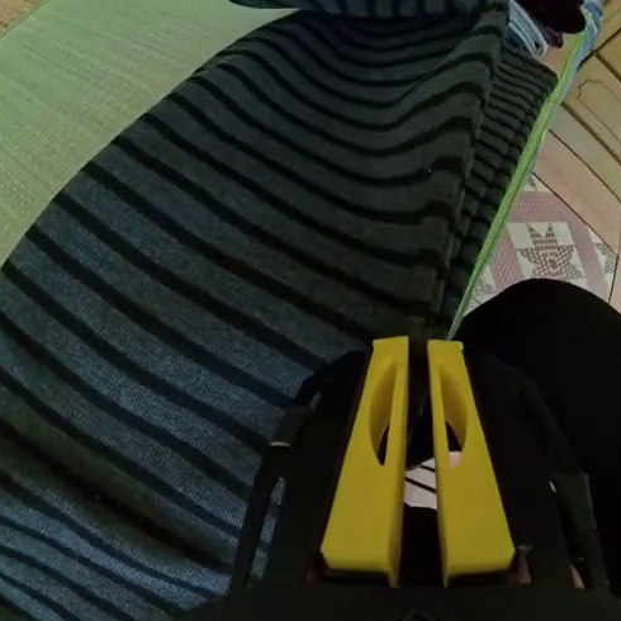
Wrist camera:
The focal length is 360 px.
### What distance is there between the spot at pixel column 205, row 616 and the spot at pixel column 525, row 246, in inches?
Roughly 47.4 inches.

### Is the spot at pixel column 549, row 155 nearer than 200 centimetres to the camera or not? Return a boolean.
True

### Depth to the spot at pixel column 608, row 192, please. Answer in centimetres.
About 122.0 centimetres.

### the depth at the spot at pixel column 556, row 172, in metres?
Around 1.153 metres.

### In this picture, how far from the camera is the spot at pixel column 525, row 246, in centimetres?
99.3 centimetres or so.

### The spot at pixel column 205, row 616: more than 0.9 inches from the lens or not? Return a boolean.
True

